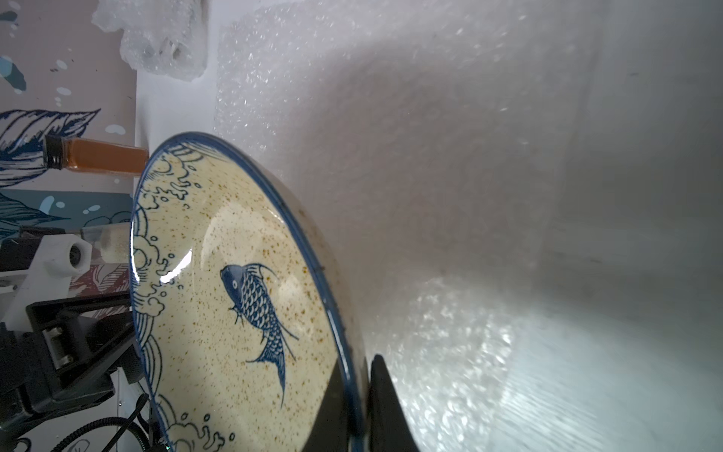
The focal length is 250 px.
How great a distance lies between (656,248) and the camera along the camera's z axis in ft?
0.318

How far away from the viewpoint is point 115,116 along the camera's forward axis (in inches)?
18.78

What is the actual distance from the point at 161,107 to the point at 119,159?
100 mm

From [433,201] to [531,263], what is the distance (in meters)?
0.055

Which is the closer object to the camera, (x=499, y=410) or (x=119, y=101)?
(x=499, y=410)

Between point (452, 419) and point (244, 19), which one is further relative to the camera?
point (244, 19)

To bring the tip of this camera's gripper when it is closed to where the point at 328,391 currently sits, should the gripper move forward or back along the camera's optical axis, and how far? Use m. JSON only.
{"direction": "back", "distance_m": 0.019}

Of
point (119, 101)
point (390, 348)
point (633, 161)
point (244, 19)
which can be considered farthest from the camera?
point (119, 101)

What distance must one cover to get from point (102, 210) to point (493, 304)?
664mm

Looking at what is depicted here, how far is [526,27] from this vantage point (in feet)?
0.386

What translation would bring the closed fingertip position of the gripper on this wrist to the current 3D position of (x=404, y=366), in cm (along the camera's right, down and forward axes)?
(2.8, 3.2, 6.3)

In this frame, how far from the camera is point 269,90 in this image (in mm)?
227

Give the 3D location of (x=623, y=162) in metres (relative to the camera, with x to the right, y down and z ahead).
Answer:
(0.106, -0.023, 0.101)

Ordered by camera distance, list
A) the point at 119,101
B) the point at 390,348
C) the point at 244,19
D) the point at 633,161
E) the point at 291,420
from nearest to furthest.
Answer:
the point at 633,161 → the point at 291,420 → the point at 390,348 → the point at 244,19 → the point at 119,101

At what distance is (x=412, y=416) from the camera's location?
156 millimetres

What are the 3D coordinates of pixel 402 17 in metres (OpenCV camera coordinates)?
(0.027, -0.116, 0.153)

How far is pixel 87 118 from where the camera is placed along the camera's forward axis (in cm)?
45.0

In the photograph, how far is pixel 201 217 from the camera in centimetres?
14.9

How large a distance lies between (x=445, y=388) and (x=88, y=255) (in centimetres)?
30.7

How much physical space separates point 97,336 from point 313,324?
0.184m

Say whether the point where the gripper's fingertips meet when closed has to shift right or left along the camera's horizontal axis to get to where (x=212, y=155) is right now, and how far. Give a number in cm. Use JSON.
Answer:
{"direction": "left", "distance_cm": 6.7}

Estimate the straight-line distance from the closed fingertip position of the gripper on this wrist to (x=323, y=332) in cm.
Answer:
2.4

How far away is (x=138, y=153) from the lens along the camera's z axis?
1.327ft

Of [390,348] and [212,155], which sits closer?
[212,155]

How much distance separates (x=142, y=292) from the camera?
16.5 centimetres

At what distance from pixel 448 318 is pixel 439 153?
0.283 feet

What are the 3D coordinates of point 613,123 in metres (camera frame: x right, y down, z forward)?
(0.103, -0.038, 0.102)
